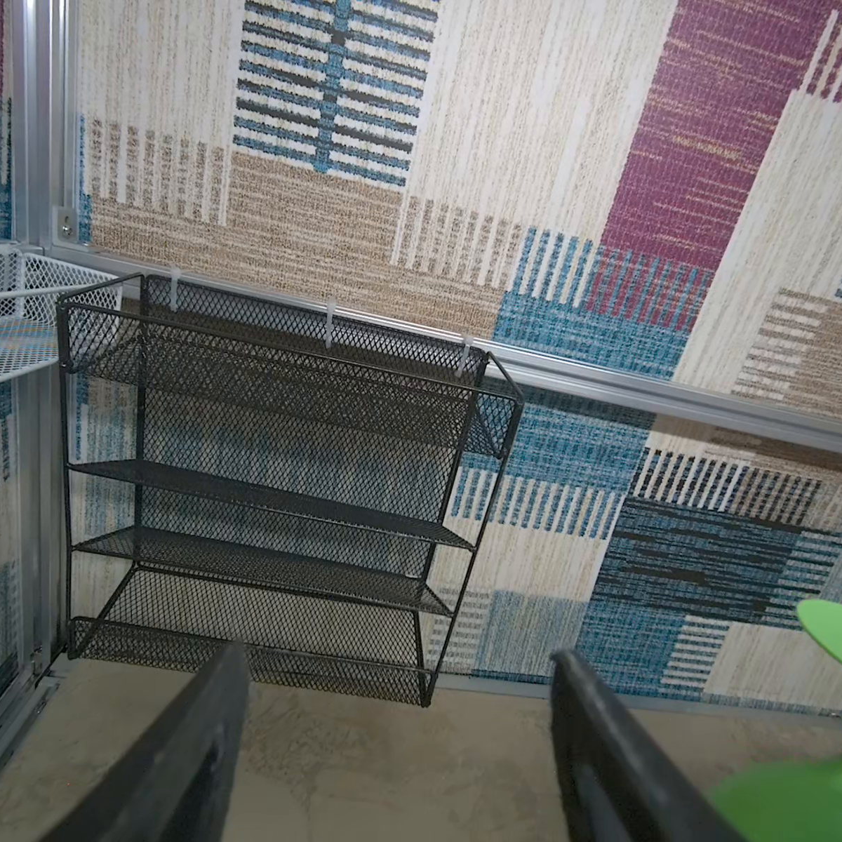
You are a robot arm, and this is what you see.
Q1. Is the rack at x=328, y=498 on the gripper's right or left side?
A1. Left

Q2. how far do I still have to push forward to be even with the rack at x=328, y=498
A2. 0.36 m

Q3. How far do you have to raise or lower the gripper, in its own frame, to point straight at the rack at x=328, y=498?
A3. Down 0.23 m

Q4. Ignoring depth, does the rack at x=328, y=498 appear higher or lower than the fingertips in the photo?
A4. Higher

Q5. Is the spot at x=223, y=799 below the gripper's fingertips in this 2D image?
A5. Yes

